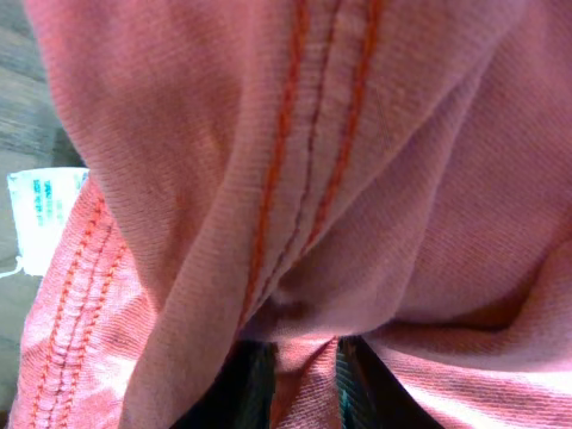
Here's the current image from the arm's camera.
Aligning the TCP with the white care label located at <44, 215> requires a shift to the left.
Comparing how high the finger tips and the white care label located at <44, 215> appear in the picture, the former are lower.
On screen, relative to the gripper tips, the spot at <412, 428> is lower.
